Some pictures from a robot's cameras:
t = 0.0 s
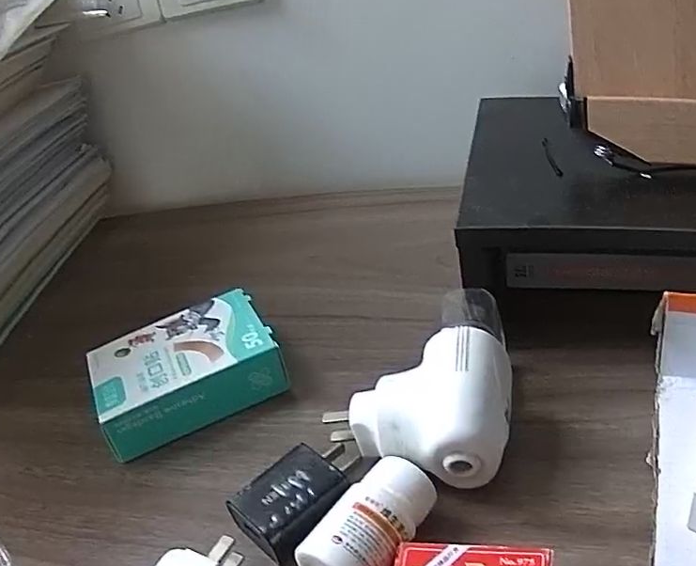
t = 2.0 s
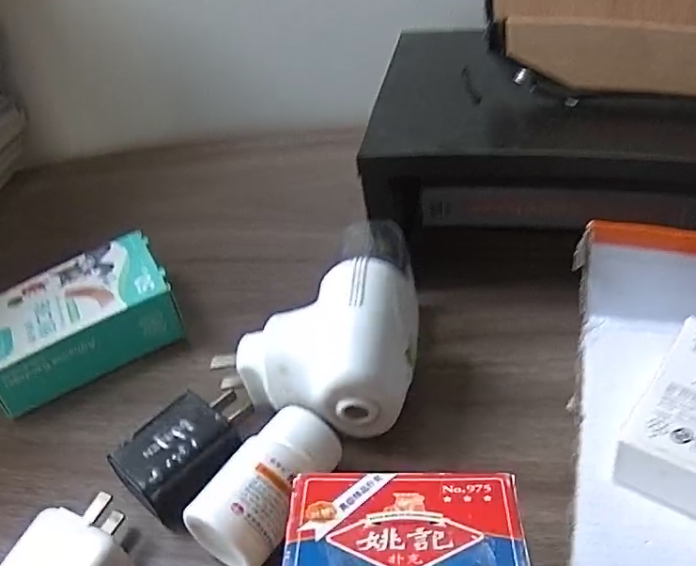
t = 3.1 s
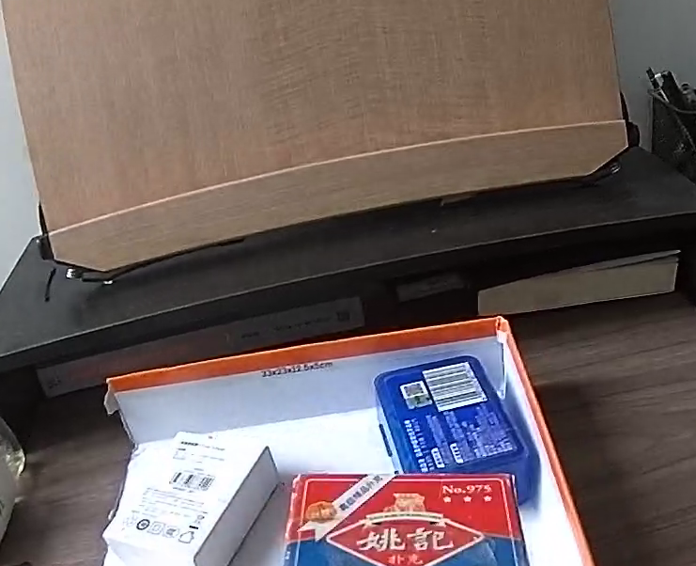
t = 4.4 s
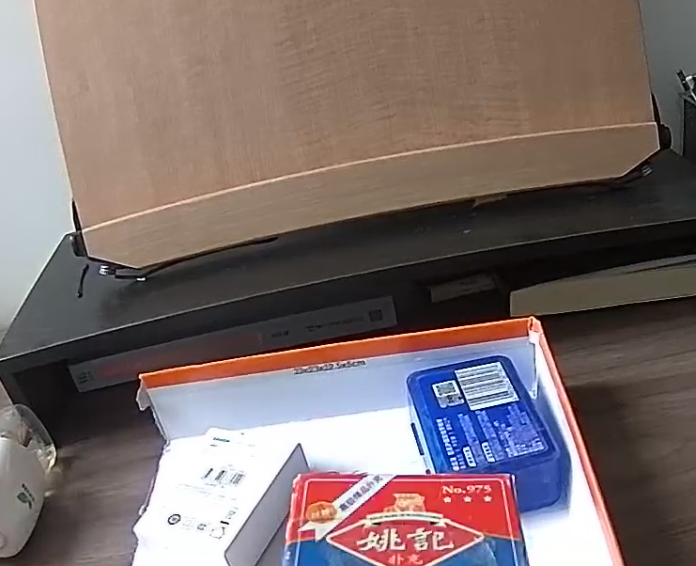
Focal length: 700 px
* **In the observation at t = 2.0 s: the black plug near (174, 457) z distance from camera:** 255 mm
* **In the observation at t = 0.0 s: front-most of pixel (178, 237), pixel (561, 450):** pixel (561, 450)
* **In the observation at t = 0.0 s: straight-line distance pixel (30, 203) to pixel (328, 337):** 283 mm
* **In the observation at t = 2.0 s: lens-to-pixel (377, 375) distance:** 249 mm
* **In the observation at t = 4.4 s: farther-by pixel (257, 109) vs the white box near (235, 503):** 118 mm
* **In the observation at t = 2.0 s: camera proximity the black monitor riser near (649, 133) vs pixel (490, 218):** the black monitor riser near (649, 133)
